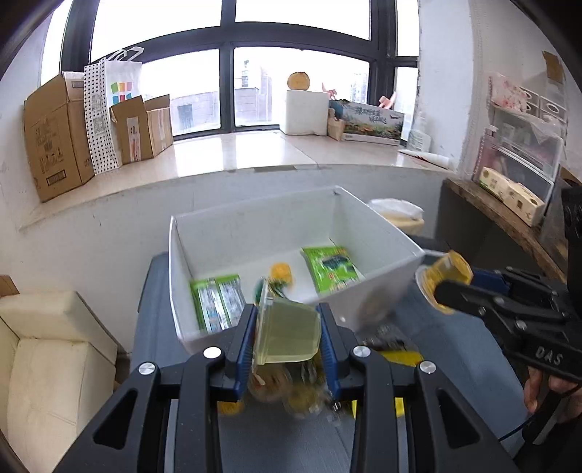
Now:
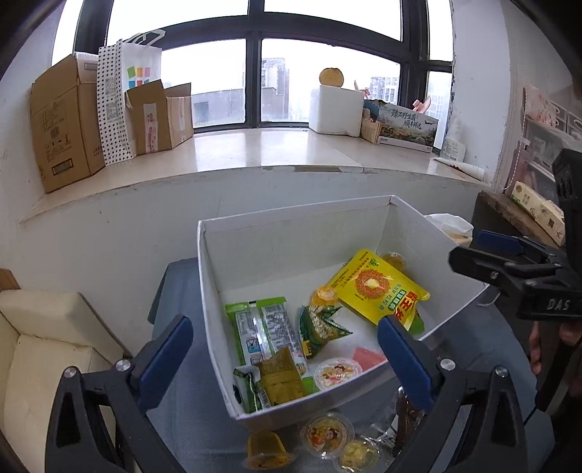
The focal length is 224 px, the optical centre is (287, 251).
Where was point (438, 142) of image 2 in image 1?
[405, 135]
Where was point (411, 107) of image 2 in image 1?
[377, 104]
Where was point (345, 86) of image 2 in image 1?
[310, 88]
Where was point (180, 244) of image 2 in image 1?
[162, 239]
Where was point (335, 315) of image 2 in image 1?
[283, 287]
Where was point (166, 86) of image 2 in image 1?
[146, 98]
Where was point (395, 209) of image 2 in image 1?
[340, 198]
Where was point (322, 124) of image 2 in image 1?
[290, 126]
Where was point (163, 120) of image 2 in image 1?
[145, 132]
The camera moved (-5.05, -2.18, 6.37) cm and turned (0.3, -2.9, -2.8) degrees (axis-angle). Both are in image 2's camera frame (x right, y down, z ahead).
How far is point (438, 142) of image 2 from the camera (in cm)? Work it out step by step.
Same point in image 1: (405, 135)
Lens distortion: too large to triangulate
Estimated depth ≈ 68.1 cm
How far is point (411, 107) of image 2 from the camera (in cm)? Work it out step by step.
Same point in image 1: (377, 104)
Lens distortion: too large to triangulate
Estimated depth ≈ 77.7 cm
